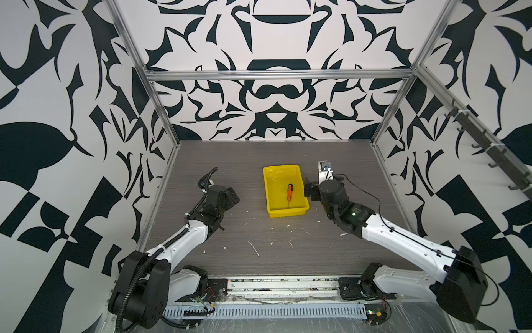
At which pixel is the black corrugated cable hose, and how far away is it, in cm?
(185, 226), 57.9 cm
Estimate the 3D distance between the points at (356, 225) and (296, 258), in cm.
36.4
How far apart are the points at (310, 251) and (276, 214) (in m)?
0.20
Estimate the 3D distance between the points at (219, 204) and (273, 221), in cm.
31.9
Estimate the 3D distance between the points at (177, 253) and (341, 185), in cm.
45.2
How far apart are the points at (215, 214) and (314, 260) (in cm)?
43.7
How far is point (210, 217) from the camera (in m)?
0.65
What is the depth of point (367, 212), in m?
0.57
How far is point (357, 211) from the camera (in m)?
0.58
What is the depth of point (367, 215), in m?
0.56
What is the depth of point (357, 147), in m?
1.23
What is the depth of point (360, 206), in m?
0.59
